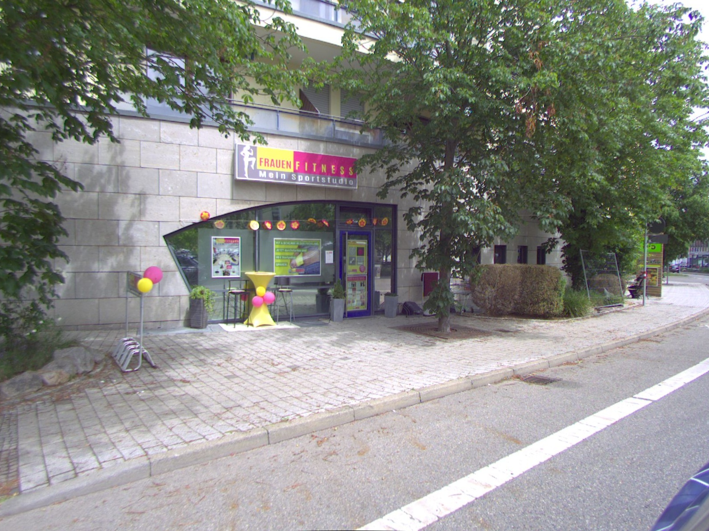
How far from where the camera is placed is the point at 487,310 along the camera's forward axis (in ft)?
41.1

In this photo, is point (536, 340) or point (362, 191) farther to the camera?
point (362, 191)

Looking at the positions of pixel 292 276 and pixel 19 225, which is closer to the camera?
pixel 19 225

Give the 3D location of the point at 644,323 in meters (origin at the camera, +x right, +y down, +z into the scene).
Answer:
(7.51, 1.44, 11.47)

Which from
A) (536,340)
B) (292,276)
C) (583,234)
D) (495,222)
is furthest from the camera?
(583,234)

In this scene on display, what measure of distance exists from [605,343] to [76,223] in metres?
10.4

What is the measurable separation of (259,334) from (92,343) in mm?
2806

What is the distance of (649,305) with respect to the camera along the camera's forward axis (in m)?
15.5

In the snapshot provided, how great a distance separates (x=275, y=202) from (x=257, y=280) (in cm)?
185

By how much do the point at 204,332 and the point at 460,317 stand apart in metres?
6.41

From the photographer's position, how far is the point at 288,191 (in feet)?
33.5

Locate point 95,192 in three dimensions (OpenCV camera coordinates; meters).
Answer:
(-5.06, -1.39, 8.56)

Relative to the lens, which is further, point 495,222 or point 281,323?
point 281,323

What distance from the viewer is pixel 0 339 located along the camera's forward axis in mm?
6171

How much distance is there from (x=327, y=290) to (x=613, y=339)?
6373 millimetres

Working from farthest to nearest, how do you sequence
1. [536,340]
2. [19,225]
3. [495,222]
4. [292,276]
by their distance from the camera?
1. [292,276]
2. [536,340]
3. [495,222]
4. [19,225]

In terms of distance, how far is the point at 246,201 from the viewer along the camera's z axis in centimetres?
978

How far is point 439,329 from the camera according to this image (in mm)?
9494

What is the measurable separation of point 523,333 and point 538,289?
2703mm

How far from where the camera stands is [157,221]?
354 inches

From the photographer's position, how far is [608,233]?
544 inches

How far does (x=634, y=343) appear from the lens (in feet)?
29.0

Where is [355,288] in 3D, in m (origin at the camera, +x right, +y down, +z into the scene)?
(0.03, 0.57, 11.42)
